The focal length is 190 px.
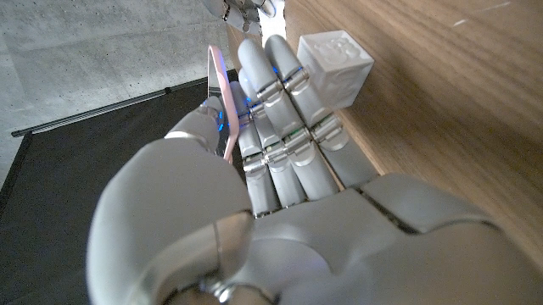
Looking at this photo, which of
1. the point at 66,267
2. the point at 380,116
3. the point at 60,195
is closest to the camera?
the point at 380,116

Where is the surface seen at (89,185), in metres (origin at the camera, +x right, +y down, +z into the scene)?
(-0.574, 0.082, 0.609)

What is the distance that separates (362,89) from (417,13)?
7.1 cm

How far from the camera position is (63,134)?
737mm

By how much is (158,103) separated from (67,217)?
475mm

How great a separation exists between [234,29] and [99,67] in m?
0.570

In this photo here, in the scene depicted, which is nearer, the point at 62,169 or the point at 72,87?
the point at 62,169

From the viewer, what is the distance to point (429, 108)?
0.469 ft

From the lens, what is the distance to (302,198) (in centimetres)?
9.8

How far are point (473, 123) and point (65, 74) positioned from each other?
1141 mm

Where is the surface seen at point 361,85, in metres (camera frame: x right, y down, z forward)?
(0.098, -0.069, 0.197)

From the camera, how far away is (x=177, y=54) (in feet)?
2.710

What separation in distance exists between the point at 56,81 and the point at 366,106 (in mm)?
1105

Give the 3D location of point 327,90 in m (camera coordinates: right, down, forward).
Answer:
(0.059, -0.060, 0.184)

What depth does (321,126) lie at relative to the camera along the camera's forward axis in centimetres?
9.8

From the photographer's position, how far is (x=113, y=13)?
2.146 feet

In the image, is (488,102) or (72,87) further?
(72,87)

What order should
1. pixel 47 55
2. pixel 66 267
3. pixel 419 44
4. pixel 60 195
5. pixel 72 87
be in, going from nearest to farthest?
1. pixel 419 44
2. pixel 66 267
3. pixel 60 195
4. pixel 47 55
5. pixel 72 87

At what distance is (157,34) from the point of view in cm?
74.7

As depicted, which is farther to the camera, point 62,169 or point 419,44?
point 62,169

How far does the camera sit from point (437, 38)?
0.416ft

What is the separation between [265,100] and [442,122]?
0.435 feet

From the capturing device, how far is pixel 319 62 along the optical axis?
170 millimetres
